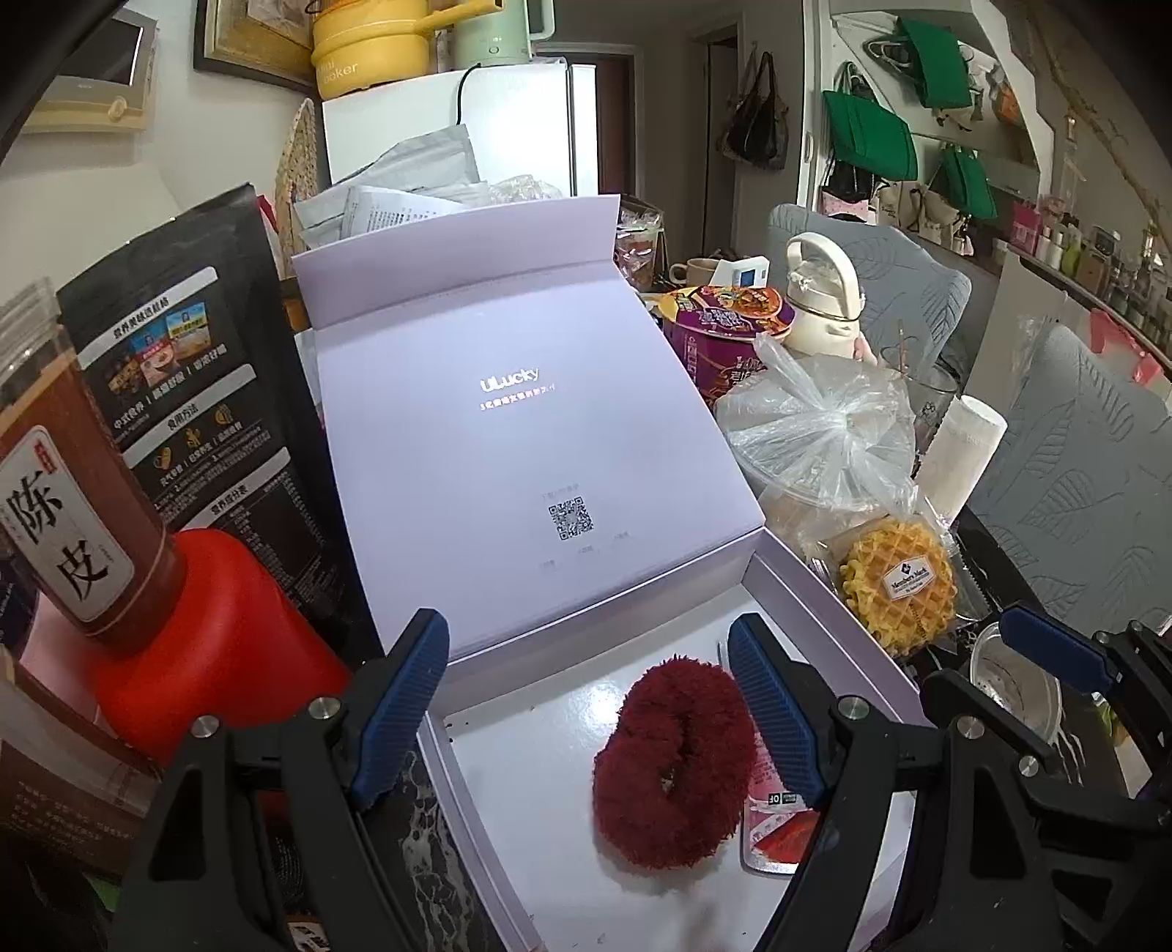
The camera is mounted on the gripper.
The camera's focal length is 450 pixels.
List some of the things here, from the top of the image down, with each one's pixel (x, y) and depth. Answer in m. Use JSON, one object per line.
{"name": "clear plastic bag", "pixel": [522, 187], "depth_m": 0.477}
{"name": "white kettle", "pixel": [825, 296], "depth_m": 0.356}
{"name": "clear plastic cup", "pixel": [931, 389], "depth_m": 0.283}
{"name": "clear plastic bag", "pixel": [825, 444], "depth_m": 0.250}
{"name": "white paper roll", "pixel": [935, 466], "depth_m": 0.276}
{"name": "round waffle cookie", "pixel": [901, 626], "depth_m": 0.222}
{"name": "red fuzzy scrunchie", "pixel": [671, 781], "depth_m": 0.164}
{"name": "pink packet", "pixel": [778, 827], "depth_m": 0.165}

